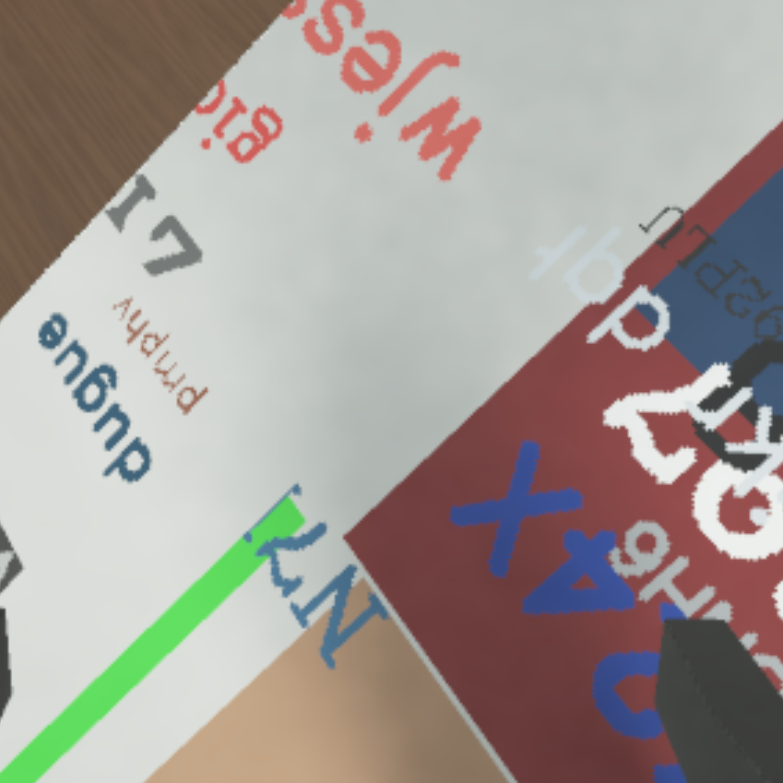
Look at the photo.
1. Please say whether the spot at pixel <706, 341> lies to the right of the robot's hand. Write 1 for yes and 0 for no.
1
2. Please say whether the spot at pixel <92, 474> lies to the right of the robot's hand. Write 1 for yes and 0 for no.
0
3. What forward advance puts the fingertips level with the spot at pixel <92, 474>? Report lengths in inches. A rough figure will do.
~4 in
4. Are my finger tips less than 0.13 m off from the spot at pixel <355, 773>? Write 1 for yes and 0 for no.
1
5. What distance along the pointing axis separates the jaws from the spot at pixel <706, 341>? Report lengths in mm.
~69 mm
